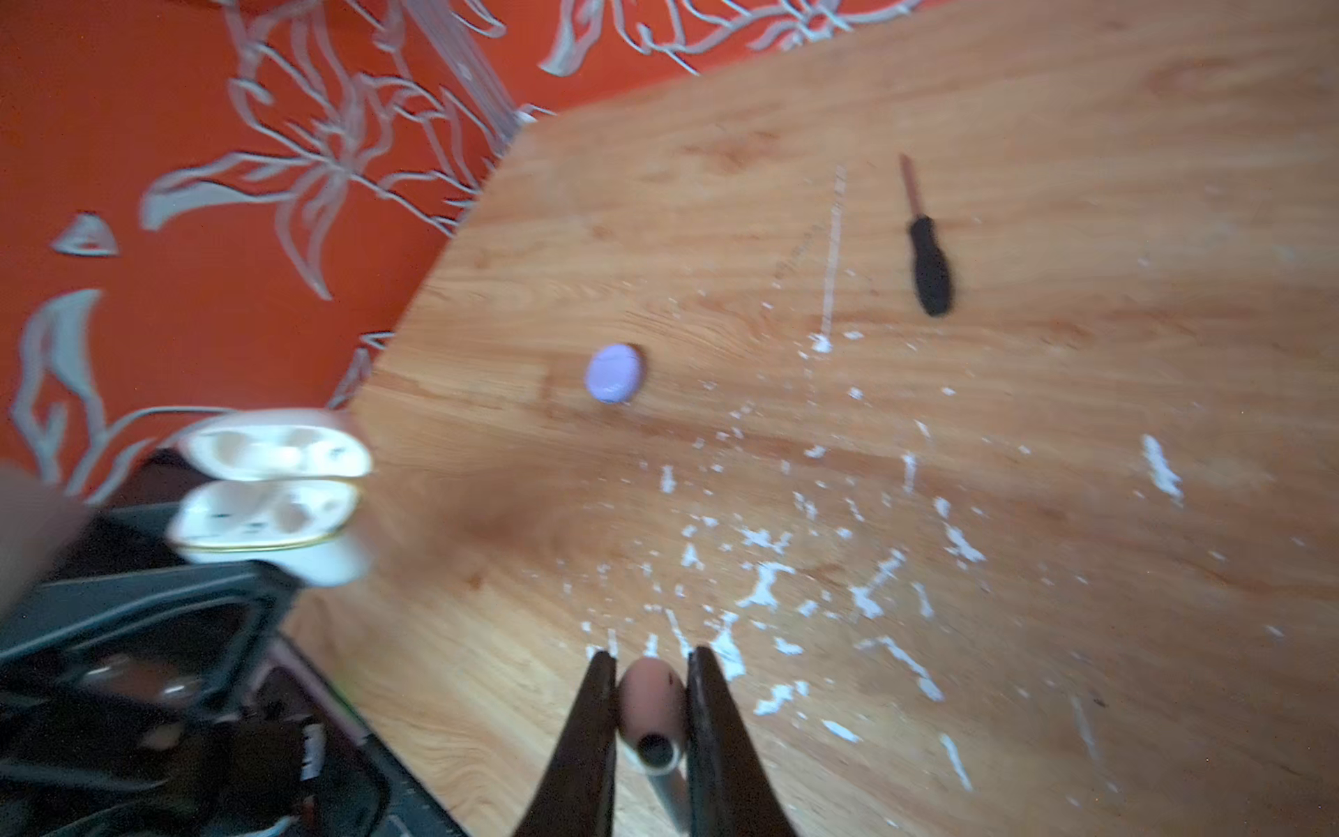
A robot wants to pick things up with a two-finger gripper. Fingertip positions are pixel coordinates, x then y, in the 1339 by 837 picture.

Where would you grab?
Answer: [[589, 410], [649, 349]]

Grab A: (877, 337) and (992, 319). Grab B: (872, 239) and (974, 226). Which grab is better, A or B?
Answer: B

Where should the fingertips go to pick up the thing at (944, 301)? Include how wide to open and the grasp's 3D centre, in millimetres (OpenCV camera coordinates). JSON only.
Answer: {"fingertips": [[894, 276], [962, 258]], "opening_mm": 40, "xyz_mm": [184, -86, 316]}

